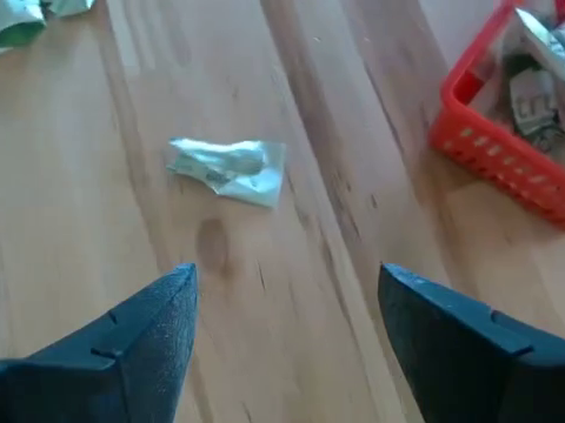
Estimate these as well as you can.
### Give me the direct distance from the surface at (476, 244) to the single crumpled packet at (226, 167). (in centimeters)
Approx. 13.4 centimeters

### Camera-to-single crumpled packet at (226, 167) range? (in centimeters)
Approx. 20.3 centimeters

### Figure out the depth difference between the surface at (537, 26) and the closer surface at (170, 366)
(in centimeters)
Approx. 8.7 centimeters

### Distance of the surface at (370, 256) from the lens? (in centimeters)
Approx. 19.7 centimeters

